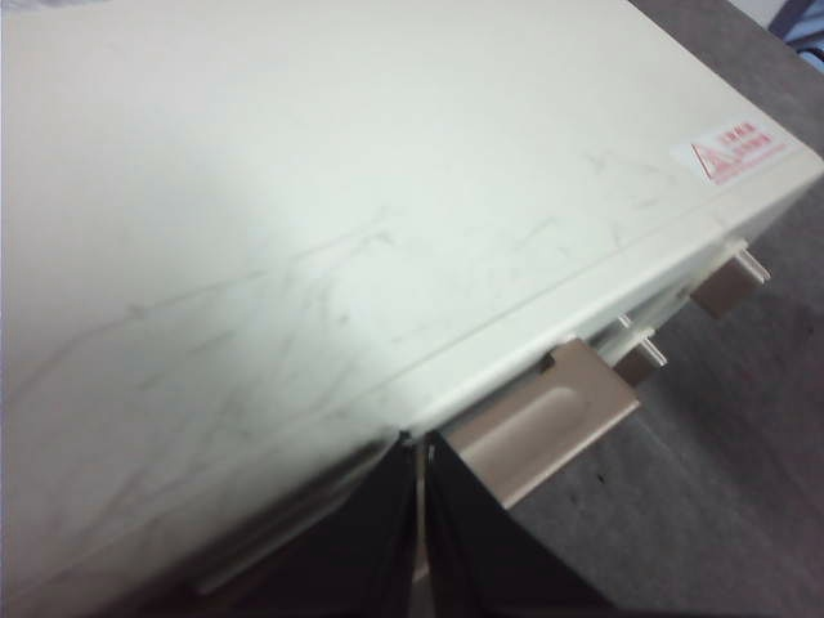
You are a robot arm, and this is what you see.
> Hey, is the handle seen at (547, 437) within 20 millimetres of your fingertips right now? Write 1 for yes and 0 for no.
0
